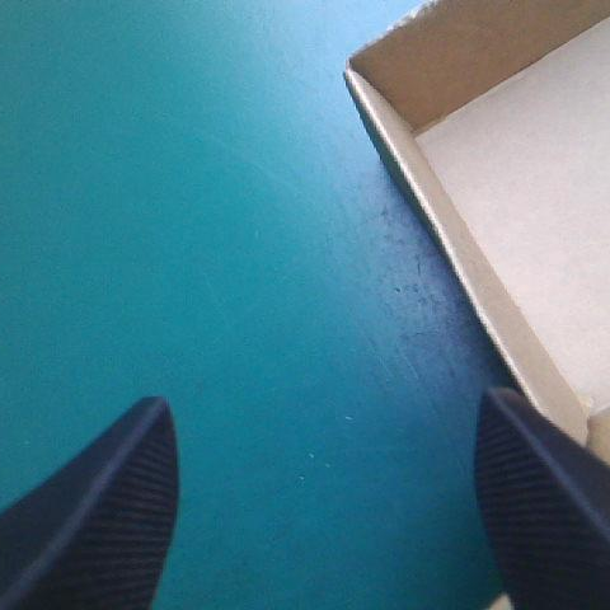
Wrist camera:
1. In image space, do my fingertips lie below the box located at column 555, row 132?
Yes.
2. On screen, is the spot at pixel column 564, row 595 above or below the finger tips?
The spot at pixel column 564, row 595 appears below the finger tips in the shot.
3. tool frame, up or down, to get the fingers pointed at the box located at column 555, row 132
The gripper should go up.
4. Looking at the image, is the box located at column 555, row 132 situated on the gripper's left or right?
Right for the box located at column 555, row 132.
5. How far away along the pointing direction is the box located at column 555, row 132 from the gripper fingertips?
Roughly 22.2 cm ahead of the tips.
